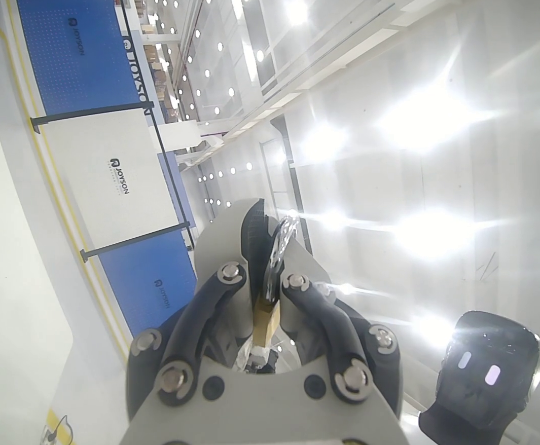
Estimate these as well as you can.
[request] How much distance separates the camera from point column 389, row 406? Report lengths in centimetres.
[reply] 5.7 centimetres
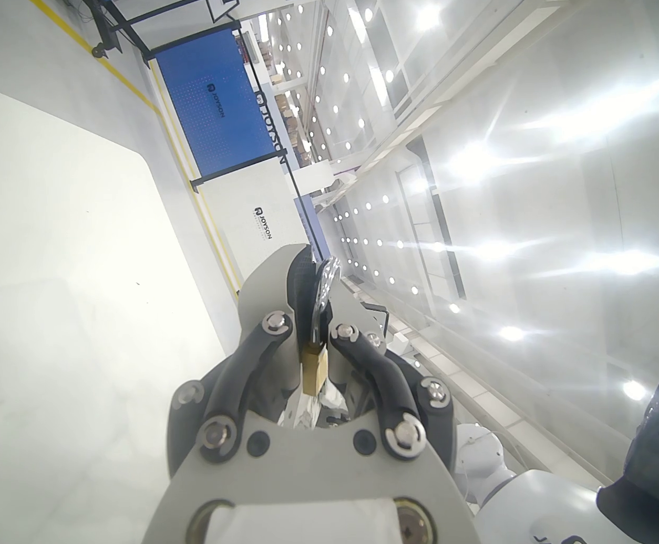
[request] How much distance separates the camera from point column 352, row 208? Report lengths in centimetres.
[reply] 742.6 centimetres
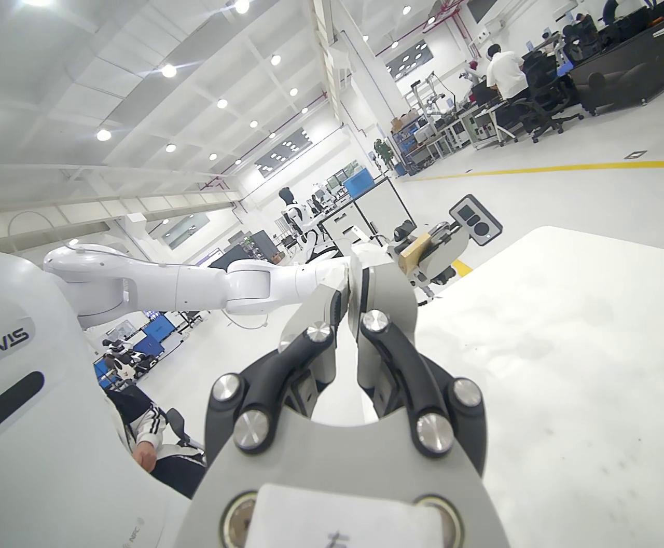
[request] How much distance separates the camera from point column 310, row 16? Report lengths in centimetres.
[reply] 384.8 centimetres
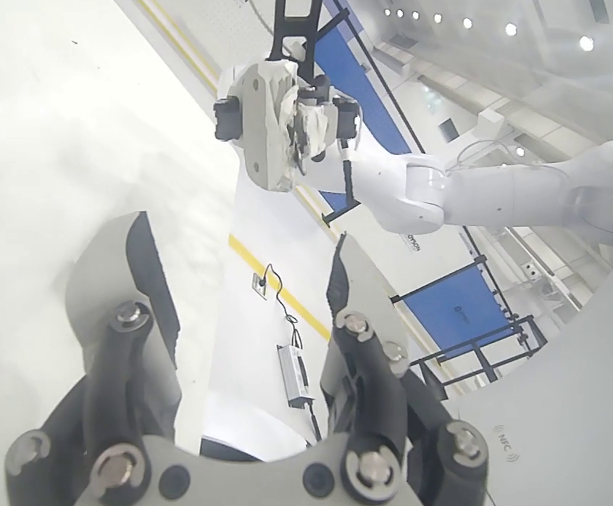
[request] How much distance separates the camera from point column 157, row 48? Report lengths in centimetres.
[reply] 225.9 centimetres
